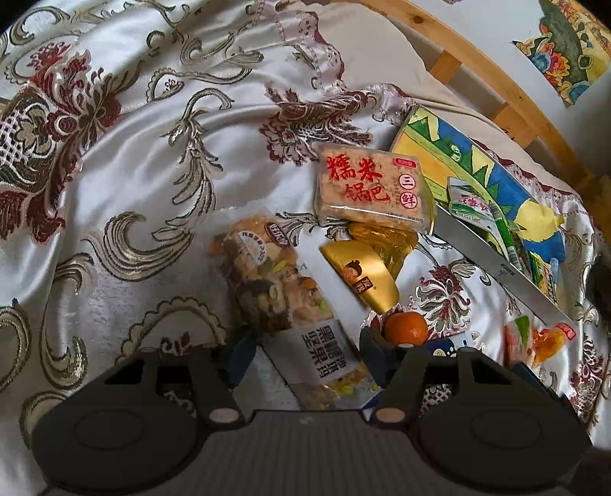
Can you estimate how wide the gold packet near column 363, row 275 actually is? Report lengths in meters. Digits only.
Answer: 0.03
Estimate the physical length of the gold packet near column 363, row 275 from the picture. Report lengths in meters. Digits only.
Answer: 0.06
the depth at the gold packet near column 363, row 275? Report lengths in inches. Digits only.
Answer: 8
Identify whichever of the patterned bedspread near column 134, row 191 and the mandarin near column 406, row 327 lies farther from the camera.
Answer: mandarin
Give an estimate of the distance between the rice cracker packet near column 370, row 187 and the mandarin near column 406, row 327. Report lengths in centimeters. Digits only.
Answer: 12
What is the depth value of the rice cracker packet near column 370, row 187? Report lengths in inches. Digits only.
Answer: 9
